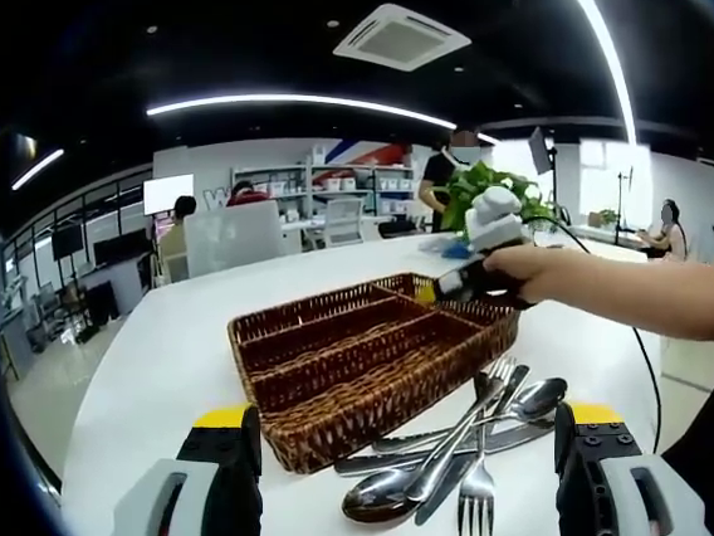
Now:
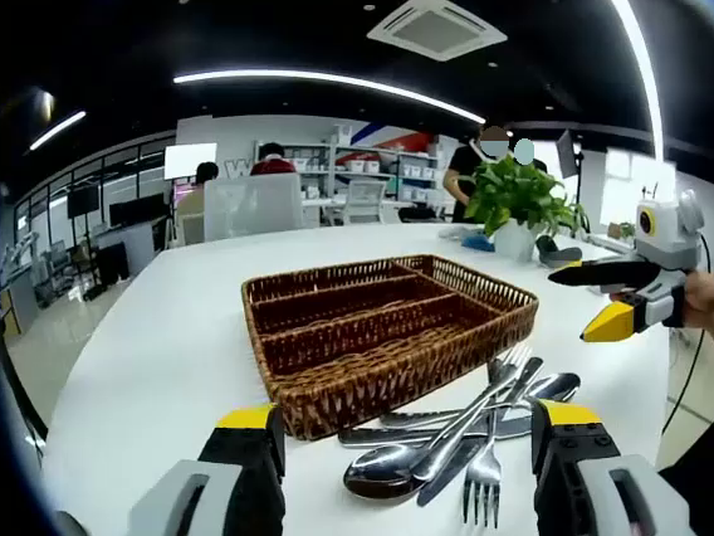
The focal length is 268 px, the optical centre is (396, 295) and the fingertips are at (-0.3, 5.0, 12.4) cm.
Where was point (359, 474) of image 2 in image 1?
[357, 501]
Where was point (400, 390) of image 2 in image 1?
[388, 416]
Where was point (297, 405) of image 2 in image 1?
[290, 442]
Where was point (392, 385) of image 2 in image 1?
[380, 413]
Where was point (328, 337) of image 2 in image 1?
[315, 371]
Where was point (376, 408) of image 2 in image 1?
[367, 436]
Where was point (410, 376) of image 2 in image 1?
[396, 402]
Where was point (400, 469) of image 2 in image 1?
[395, 493]
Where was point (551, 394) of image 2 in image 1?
[537, 402]
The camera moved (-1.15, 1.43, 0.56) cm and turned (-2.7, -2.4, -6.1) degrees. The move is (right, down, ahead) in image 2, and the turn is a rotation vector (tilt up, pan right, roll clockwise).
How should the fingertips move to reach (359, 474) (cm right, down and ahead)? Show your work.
In image 1: (357, 501)
Lens distortion: too large to triangulate
Estimated depth ≈ 13.2 cm
Right of the camera ≈ -2.2 cm
Down from the camera ≈ 10.6 cm
From the fingertips = (right, down, depth) - fingertips = (-2.2, 10.6, 13.2) - (-0.3, 5.0, 12.4) = (-1.9, 5.6, 0.8) cm
Between the fingers? no
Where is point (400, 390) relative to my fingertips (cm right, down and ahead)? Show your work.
In image 1: (388, 416)
Lens distortion: too large to triangulate
Estimated depth ≈ 21.2 cm
Right of the camera ≈ 0.3 cm
Down from the camera ≈ 7.9 cm
From the fingertips = (right, down, depth) - fingertips = (0.3, 7.9, 21.2) - (-0.3, 5.0, 12.4) = (0.6, 2.9, 8.8) cm
Between the fingers? no
